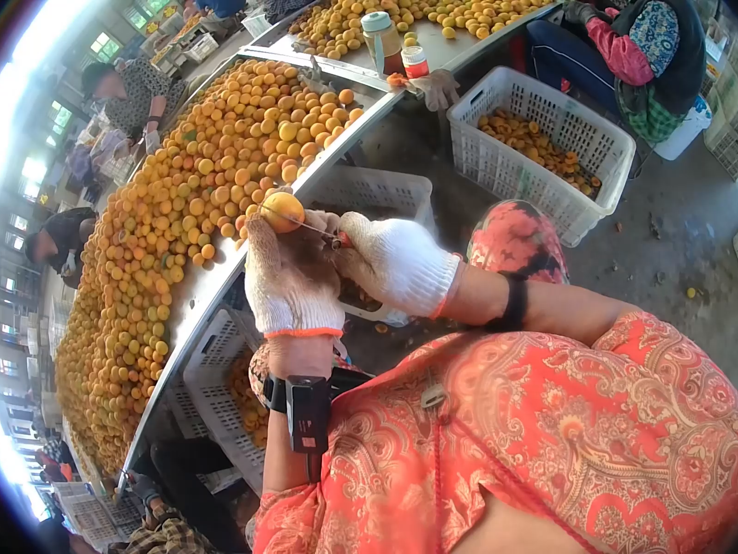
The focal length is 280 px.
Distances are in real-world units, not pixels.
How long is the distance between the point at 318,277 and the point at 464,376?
0.160 meters

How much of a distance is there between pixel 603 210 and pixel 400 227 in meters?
0.594

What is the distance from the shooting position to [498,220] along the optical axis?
36.3 centimetres

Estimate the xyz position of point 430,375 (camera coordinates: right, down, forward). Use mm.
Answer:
(59, 97, 260)

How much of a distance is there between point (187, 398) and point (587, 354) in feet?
3.906

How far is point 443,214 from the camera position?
0.947 meters

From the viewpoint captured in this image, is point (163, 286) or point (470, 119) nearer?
point (163, 286)

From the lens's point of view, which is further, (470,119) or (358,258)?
(470,119)

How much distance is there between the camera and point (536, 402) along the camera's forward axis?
15.3 cm

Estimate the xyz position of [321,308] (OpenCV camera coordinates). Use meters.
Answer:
(-0.041, 0.028, 0.242)

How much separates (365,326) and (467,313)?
0.667 metres

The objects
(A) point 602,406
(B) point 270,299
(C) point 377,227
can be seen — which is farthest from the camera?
(C) point 377,227

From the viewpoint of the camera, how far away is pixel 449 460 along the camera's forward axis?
0.556 feet

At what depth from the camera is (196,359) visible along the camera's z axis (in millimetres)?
787

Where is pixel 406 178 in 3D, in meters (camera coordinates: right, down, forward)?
(0.089, -0.239, 0.657)

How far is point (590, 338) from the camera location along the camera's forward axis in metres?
0.212

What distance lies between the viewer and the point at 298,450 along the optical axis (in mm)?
206

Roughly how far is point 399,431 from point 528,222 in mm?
308

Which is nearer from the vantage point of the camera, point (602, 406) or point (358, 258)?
point (602, 406)

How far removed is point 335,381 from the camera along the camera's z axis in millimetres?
447

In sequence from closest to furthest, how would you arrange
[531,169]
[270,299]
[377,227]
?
[270,299] < [377,227] < [531,169]

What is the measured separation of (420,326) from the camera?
2.688 ft

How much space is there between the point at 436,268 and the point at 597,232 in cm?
86.4
